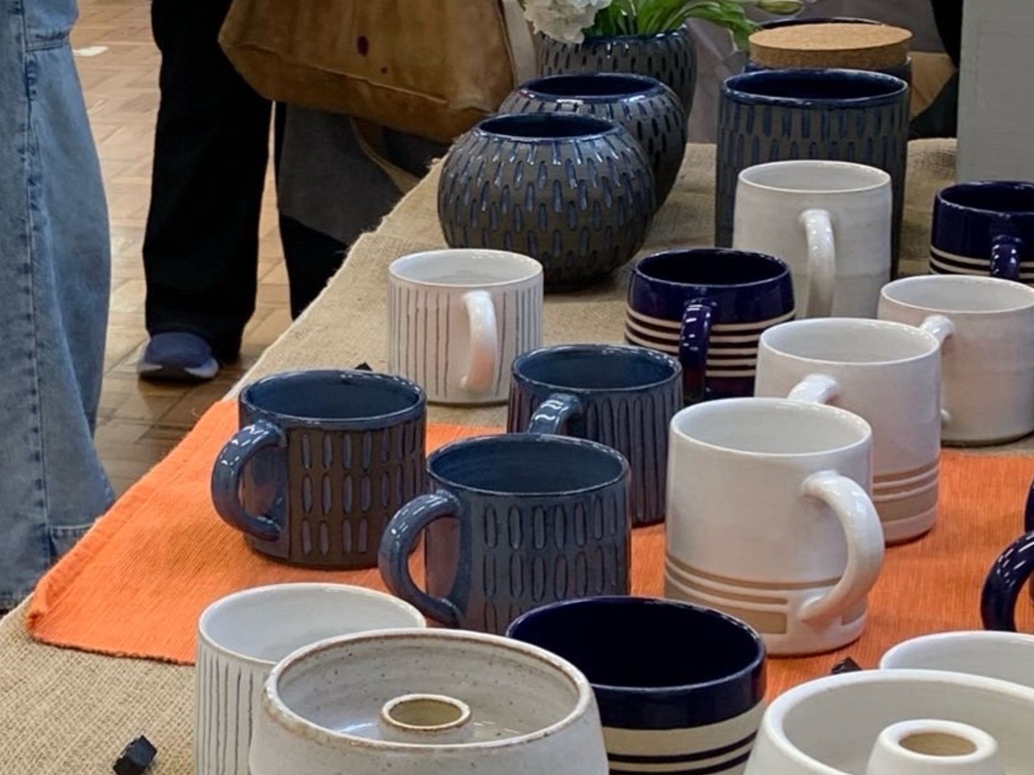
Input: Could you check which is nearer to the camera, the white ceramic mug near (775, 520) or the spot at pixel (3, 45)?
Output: The white ceramic mug near (775, 520)
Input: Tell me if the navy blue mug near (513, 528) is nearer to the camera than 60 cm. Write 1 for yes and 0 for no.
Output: 0
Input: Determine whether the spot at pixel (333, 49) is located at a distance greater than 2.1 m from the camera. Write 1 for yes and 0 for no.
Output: 1
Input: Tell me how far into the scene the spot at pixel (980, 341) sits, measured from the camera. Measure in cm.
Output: 170.8 cm
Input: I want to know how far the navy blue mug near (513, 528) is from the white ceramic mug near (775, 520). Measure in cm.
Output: 12.2 cm
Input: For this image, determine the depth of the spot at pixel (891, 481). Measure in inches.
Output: 61.8 in
